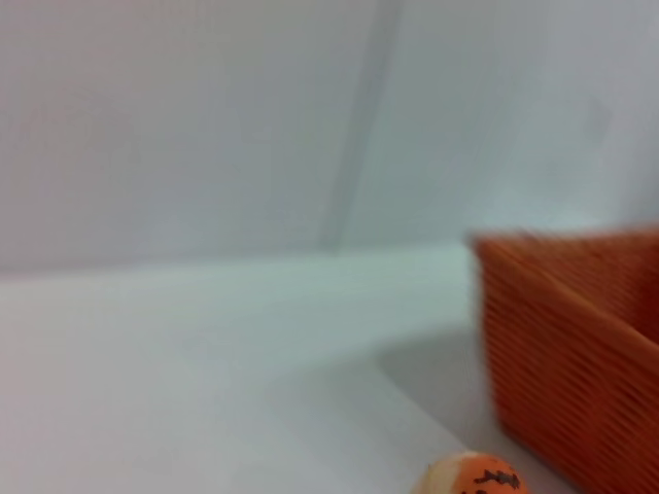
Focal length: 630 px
Question: distance camera the spot at pixel column 114, row 453
Answer: 298 millimeters

Question: Tell me the distance from the viewpoint to the spot at pixel column 16, row 151.
Answer: 347 millimeters

Question: In this image, which is closer: the spot at pixel column 244, row 340 or the spot at pixel column 440, row 324?
Answer: The spot at pixel column 244, row 340

